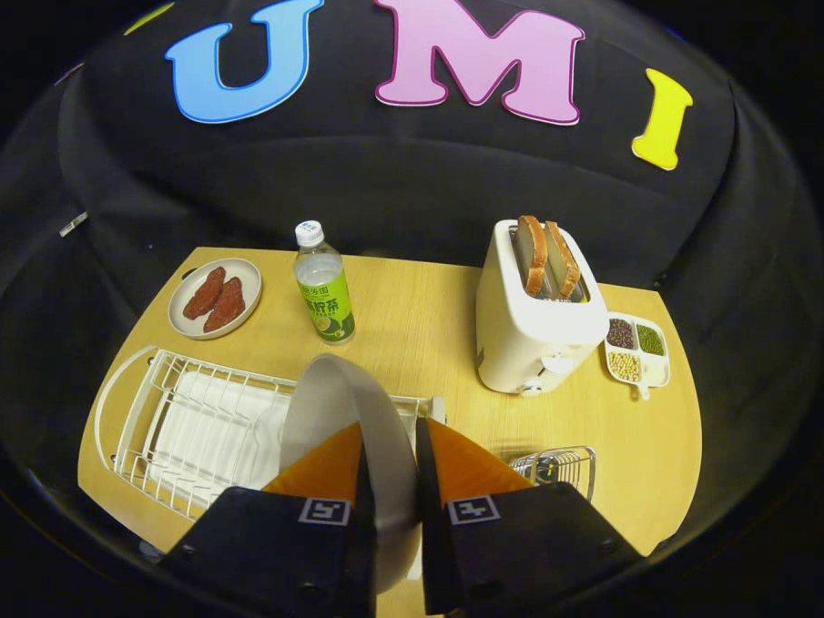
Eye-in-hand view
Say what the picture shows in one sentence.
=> A gripper holds a pale dish over a wooden table set with a dish rack, a toaster, a bottle and some food, in front of a dark backdrop.
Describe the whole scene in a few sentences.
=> A gripper with black and orange fingers holds a pale, rounded dish above a light wooden table. On the table are a white dish rack, a plate with two brown pieces of food, a bottle with a green label, a white toaster with two slices of bread, a wire basket and a divided dish of beans. Behind the table hangs dark fabric with large colourful letters on it.
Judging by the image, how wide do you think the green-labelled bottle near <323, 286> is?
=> 0.054 m
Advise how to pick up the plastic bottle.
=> Grip it gently around its sides, keeping it upright.
